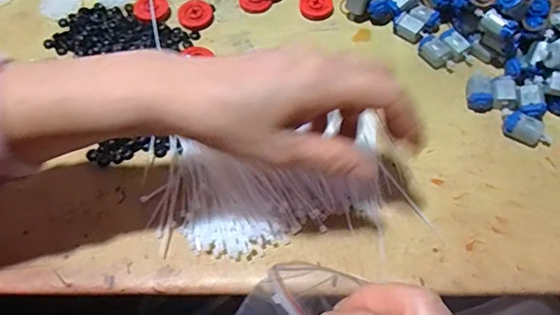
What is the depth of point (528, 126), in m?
0.360
